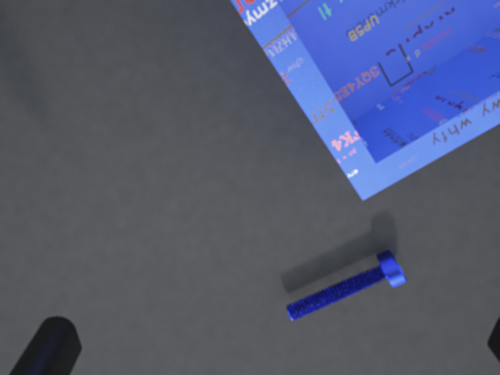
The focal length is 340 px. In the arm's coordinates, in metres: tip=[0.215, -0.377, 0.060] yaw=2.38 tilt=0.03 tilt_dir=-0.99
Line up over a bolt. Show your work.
Bolt: pixel (350, 286)
Going straight down, the gripper lands at: (278, 249)
Error right in the picture ≈ 0.024 m
Error up in the picture ≈ -0.010 m
Picture right, in the arm's axes = (cos(yaw), sin(yaw)) = (cos(2.38), sin(2.38)) = (-0.724, 0.690)
Picture up, in the arm's axes = (-sin(yaw), cos(yaw)) = (-0.690, -0.724)
Move = error right * picture right + error up * picture up = 0.024 * (-0.724, 0.690) + (-0.010) * (-0.690, -0.724) = (-0.010, 0.024) m
New position = tip + move = (0.215, -0.377) + (-0.010, 0.024) = (0.205, -0.353) m
Length of the move = sqrt((-0.010)^2 + 0.024^2) = 0.026 m
Lined up before moving (within 0.02 m)? 0.026 >= 0.02, so no
